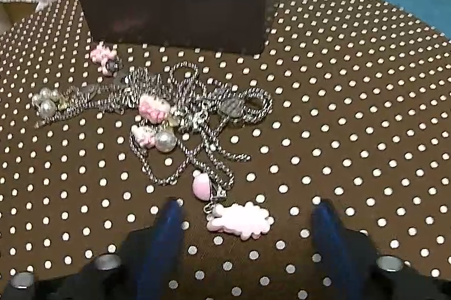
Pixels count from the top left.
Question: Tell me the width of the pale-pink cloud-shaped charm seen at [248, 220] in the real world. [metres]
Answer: Around 0.014 m, I'd say.

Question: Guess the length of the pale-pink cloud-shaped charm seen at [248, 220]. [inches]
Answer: Roughly 1.1 in.

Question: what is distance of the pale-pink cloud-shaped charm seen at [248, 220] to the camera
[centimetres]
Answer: 12.2 cm or so.

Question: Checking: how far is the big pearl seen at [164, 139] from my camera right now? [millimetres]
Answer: 146 mm, roughly.

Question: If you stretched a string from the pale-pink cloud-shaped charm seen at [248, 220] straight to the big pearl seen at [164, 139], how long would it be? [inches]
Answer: Roughly 2.3 in.

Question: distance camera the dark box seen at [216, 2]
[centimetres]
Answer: The depth is 17.3 cm.

